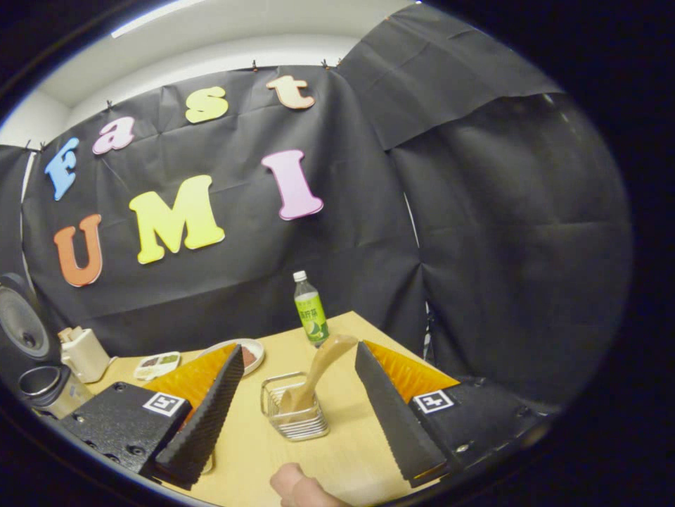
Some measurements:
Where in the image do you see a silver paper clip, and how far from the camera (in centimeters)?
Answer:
I can't tell, because I don't see any silver paper clip.
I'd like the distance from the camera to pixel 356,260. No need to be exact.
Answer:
~86 centimeters
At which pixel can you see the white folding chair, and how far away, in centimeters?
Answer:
I can't tell, because I don't see any white folding chair.
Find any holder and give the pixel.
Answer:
294,419
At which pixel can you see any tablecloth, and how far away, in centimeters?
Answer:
The camera can't see the tablecloth from here.
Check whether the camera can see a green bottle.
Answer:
Yep
